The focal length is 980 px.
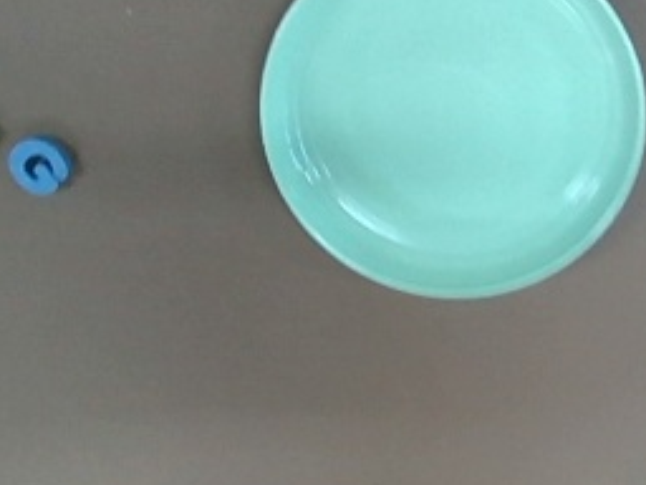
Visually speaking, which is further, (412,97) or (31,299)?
(31,299)

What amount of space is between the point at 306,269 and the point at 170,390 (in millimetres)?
122

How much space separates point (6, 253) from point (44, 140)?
0.261 feet

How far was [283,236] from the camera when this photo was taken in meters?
0.57

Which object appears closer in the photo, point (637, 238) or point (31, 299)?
point (637, 238)

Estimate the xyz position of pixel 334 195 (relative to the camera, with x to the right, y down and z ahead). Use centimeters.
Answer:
(0.8, -2.6, 54.2)

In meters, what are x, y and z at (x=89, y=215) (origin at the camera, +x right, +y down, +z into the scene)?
(-0.129, -0.016, 0.583)

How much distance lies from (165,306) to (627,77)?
299 millimetres

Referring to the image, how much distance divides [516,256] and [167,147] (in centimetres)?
20.1

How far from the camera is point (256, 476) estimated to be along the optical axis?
639 millimetres

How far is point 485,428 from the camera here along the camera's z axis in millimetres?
597

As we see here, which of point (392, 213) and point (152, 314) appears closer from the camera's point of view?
point (392, 213)

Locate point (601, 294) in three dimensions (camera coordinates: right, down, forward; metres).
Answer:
(0.160, 0.030, 0.547)

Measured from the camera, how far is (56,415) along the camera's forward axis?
64.5 centimetres

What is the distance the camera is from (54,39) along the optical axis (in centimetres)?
54.4

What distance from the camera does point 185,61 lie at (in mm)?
536

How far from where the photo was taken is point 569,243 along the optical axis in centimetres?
51.6

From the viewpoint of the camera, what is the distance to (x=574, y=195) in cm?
51.6

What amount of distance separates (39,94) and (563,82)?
284 millimetres

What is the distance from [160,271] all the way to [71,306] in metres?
0.06

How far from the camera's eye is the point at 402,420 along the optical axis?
60.4 centimetres
